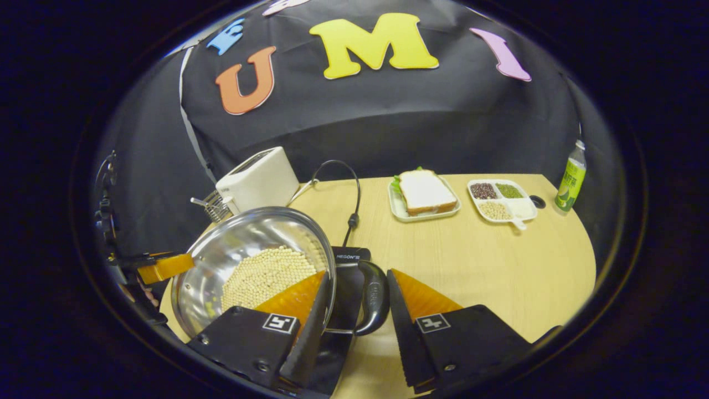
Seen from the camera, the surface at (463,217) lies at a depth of three hundred twenty-six millimetres.
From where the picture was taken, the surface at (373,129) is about five hundred fifteen millimetres away.
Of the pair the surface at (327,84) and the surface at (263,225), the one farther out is the surface at (327,84).
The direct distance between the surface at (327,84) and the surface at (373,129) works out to two hundred twenty-nine millimetres.
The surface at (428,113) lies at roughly four hundred forty-nine millimetres from the camera.
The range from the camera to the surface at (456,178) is four hundred thirty-eight millimetres.
